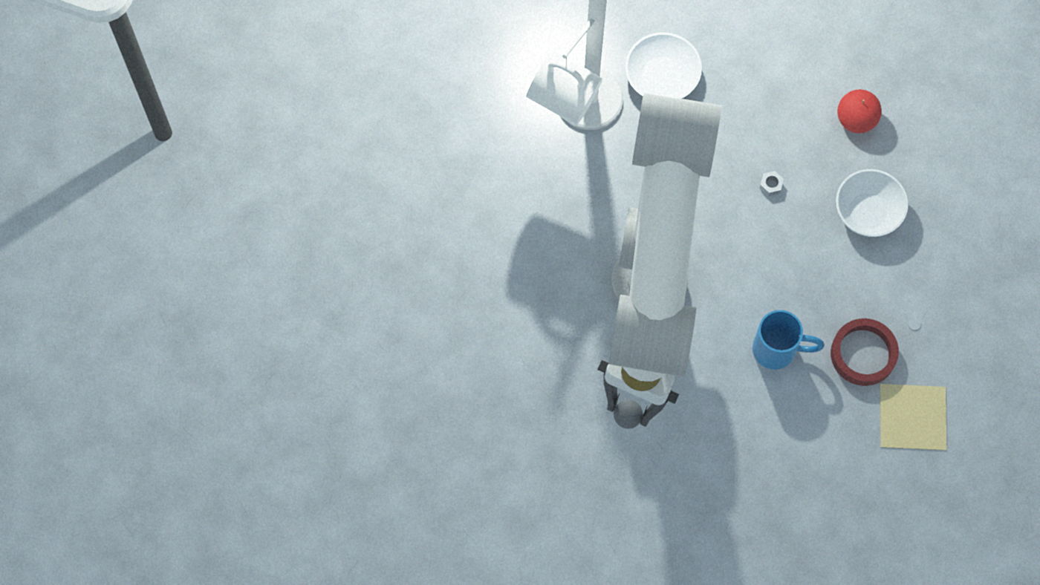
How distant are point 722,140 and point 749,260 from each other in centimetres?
20.0

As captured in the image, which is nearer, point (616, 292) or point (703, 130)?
point (703, 130)

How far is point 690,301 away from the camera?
10.620 ft

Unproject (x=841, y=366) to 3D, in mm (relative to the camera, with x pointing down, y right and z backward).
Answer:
(110, 478, -3179)

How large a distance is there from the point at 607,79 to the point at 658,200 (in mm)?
802

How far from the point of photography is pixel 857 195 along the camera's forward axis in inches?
129.44

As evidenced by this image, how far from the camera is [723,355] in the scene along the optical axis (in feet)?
10.53

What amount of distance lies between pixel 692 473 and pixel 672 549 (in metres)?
0.12

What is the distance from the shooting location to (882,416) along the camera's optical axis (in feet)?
10.42

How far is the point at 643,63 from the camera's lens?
3.36 m

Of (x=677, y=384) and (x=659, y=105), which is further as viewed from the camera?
(x=677, y=384)

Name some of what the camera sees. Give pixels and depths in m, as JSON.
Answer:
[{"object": "mug", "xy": [564, 87], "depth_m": 3.066}, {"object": "nut", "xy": [773, 177], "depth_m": 3.291}]

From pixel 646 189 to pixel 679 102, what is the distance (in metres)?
0.11

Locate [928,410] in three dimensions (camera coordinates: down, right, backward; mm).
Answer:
(175, 608, -3180)

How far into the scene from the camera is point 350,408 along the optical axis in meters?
3.18

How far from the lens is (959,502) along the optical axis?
10.294 ft

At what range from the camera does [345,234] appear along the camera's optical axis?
327.0 cm

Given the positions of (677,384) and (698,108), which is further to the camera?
(677,384)
